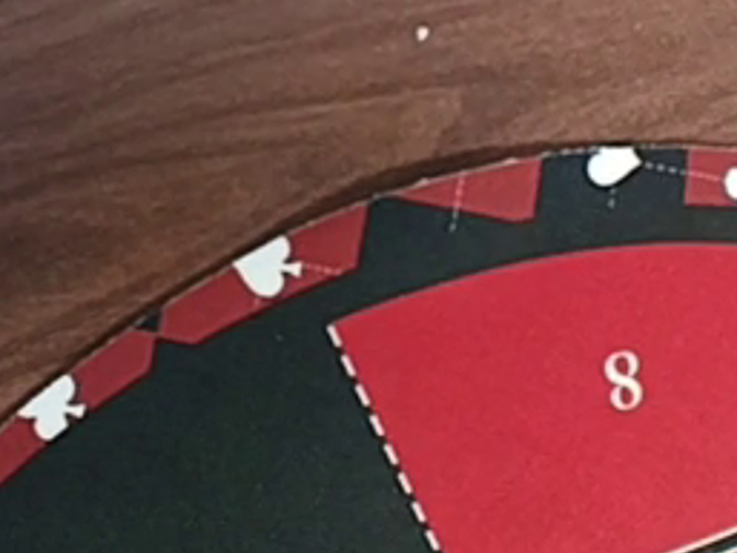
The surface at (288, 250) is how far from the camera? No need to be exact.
I'd say 22 cm.
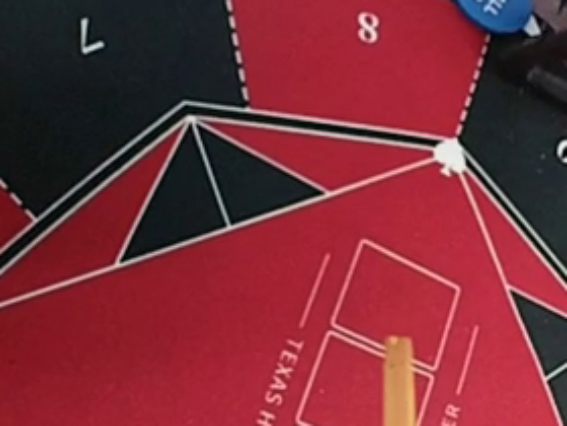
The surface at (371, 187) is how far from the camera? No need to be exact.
I'd say 26 cm.
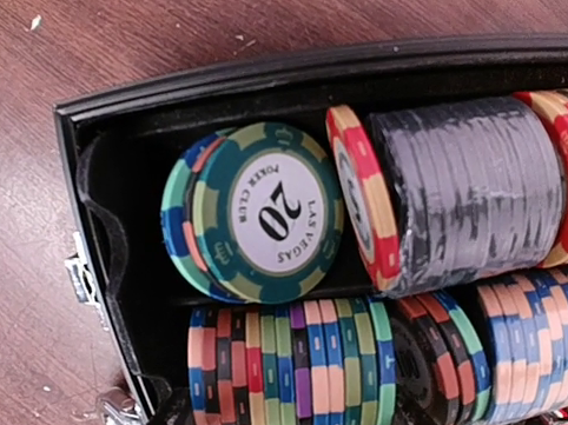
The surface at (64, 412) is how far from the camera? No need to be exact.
I'd say 15 cm.
